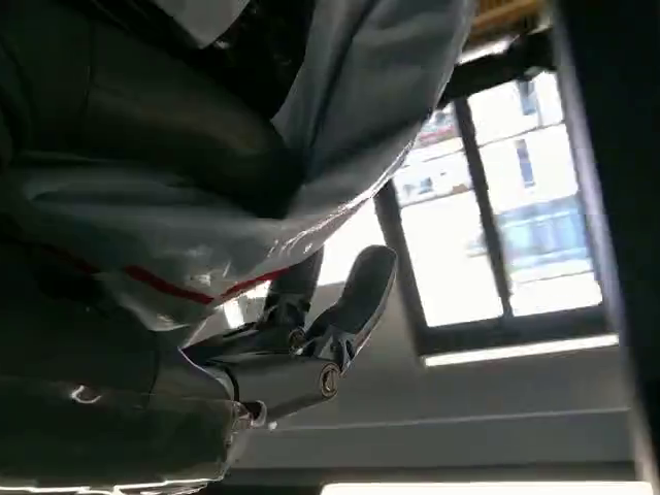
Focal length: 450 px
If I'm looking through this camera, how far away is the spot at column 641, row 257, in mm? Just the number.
334
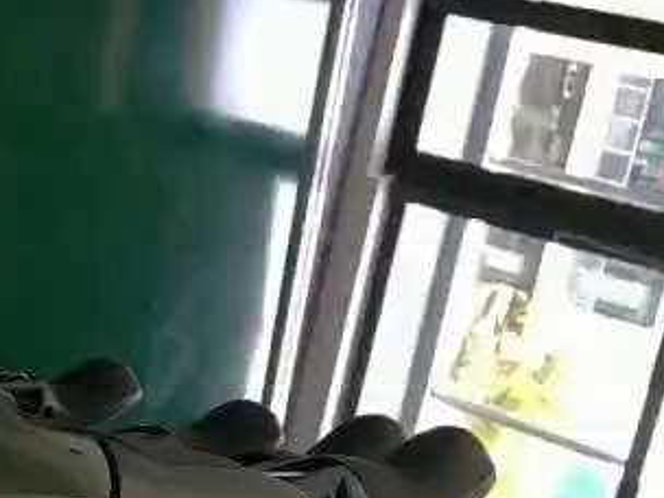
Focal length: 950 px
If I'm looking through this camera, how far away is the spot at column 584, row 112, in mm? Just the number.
2997
